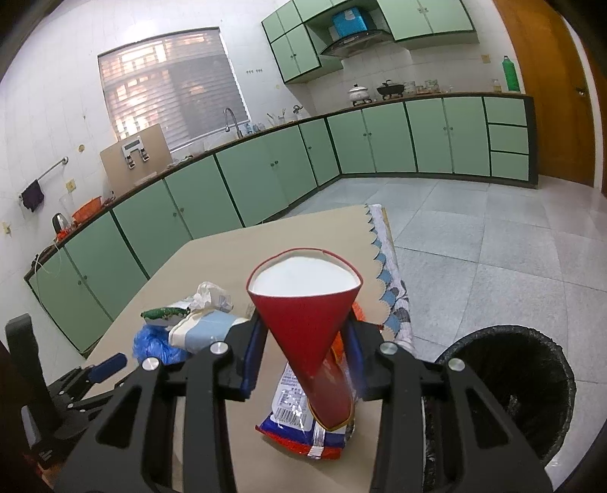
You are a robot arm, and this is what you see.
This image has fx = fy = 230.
1. Which has the lower depth value, point (475,338) or point (200,142)? Answer in JSON.
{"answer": "point (475,338)"}
2. depth from camera for point (378,76)
[m] Answer in JSON.
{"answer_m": 1.98}
3. what is distance of point (326,153) to the camera
[m] Answer in JSON.
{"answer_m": 2.37}
4. whether point (124,338) is farther from the viewer than point (472,201)
Answer in JSON.
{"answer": false}
5. I'd like the distance from the camera to point (354,180). [m] Answer in JSON.
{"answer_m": 2.38}
6. What's the straight distance from point (475,338) over to point (124,338)? [m] Answer in JSON.
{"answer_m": 0.68}
